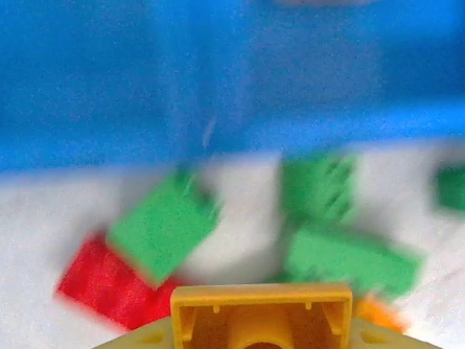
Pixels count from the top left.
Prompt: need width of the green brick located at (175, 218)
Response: Probably around 30mm.

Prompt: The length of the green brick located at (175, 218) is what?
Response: I'd put the green brick located at (175, 218) at 42mm.

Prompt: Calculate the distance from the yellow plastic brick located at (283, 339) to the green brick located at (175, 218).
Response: Just about 111mm.

